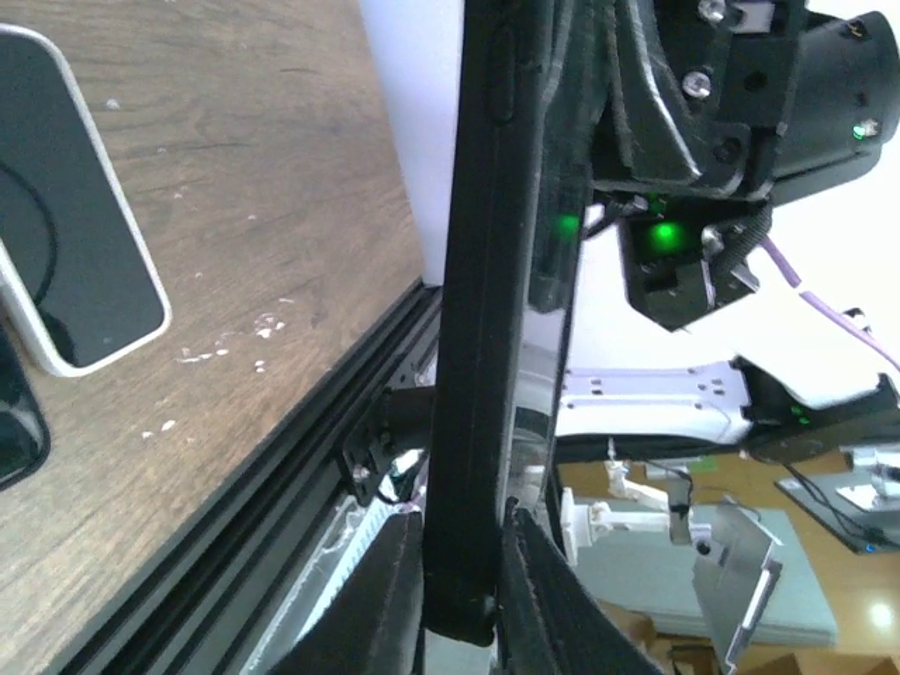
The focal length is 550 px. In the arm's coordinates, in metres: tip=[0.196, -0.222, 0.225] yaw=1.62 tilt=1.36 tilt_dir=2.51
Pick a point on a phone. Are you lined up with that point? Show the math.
Phone: pixel (82, 294)
Going straight down, the gripper lands: left of the image
Gap right in the image: about 0.059 m
Gap up in the image: about 0.121 m
Image right, in the arm's axes = (cos(yaw), sin(yaw)) = (cos(1.62), sin(1.62)) = (-0.049, 0.999)
Image up, in the arm's axes = (-sin(yaw), cos(yaw)) = (-0.999, -0.049)
Move = gap right * image right + gap up * image up = 0.059 * (-0.049, 0.999) + 0.121 * (-0.999, -0.049) = (-0.124, 0.053) m
Goal = tip + move = (0.196, -0.222) + (-0.124, 0.053) = (0.072, -0.169) m
Distance to move = sqrt((-0.124)^2 + 0.053^2) = 0.135 m
Lined up (within 0.02 m)? 0.135 >= 0.02, so no
